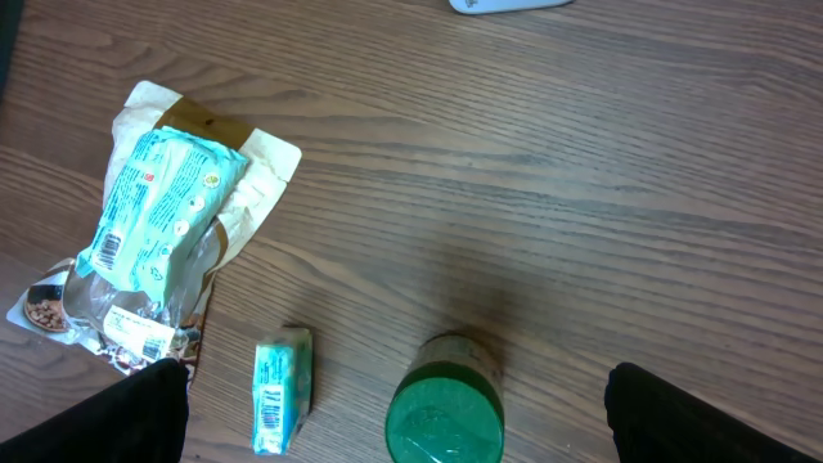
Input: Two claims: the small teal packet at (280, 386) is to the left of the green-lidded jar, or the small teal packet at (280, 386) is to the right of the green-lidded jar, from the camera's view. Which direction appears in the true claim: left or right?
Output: Left.
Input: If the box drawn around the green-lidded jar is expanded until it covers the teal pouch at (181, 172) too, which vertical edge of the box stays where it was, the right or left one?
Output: Right.
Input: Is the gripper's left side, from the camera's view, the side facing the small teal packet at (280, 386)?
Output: Yes.
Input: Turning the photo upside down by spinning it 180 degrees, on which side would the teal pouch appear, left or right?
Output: Right.
